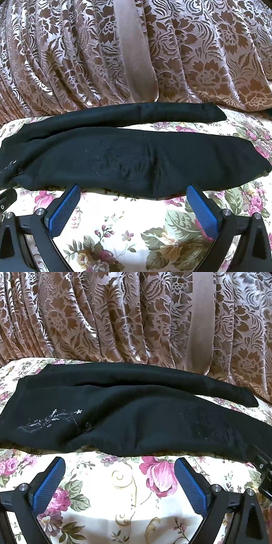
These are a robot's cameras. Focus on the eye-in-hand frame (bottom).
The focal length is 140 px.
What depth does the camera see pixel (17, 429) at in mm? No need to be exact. Approximately 167 mm.
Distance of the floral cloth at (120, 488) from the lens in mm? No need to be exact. I'd say 144 mm.
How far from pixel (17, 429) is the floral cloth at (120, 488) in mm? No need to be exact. About 196 mm, straight-line.
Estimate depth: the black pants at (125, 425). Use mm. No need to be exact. The black pants at (125, 425) sits about 221 mm away.
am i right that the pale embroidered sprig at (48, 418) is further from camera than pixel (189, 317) No
